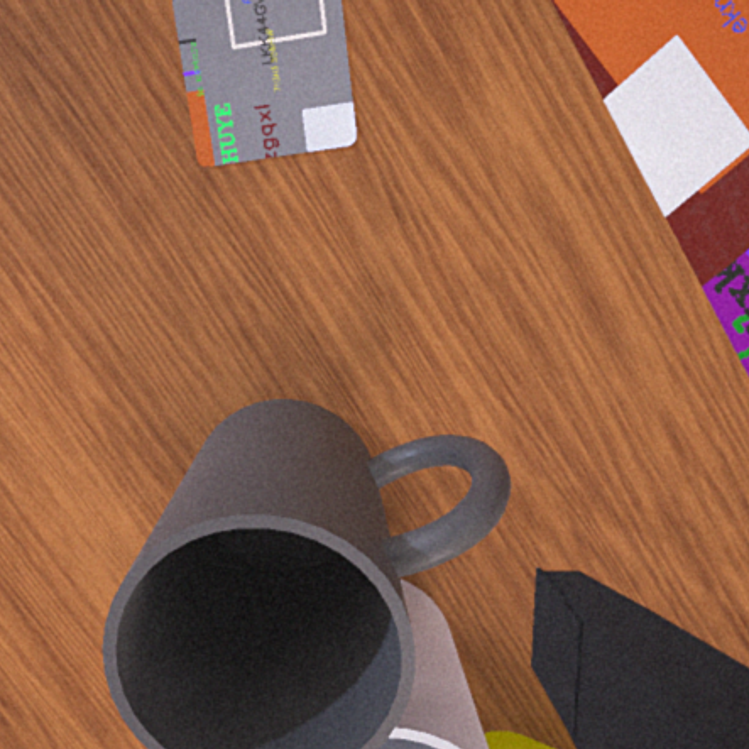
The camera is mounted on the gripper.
Q: how much further forward from the gripper tips to the mug seen at x=283, y=611
[cm]
A: 11.5 centimetres.
Q: Is the card less than 26 centimetres away from the gripper tips or not? Answer yes or no.
A: Yes.
